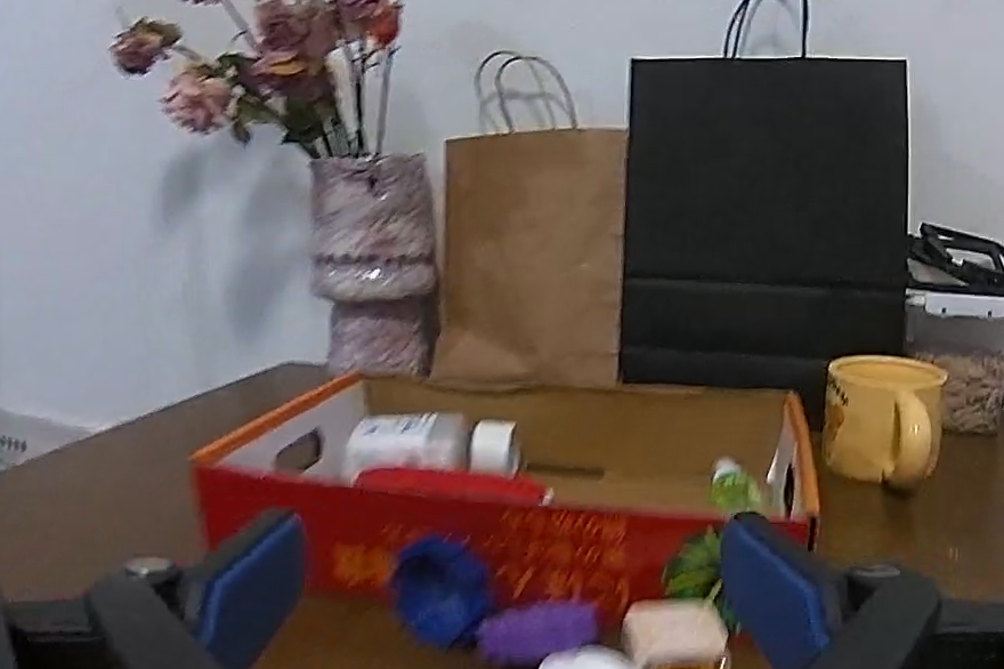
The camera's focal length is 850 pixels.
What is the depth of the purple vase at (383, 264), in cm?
88.5
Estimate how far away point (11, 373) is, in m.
1.272
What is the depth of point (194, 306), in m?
1.091
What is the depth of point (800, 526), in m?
0.362
